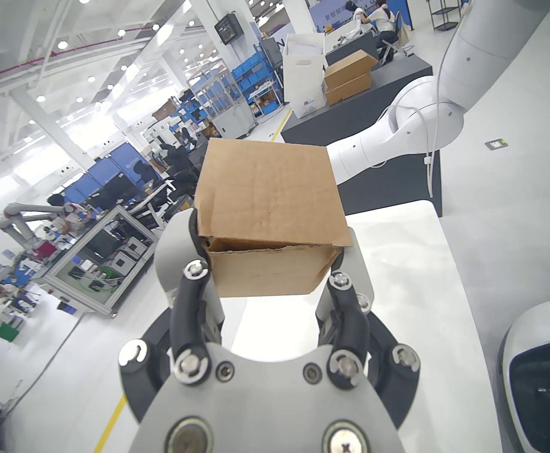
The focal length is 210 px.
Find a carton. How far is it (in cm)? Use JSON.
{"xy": [268, 215], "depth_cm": 10.7}
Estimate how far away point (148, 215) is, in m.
3.18
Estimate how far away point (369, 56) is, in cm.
88.4
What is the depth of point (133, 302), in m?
2.54
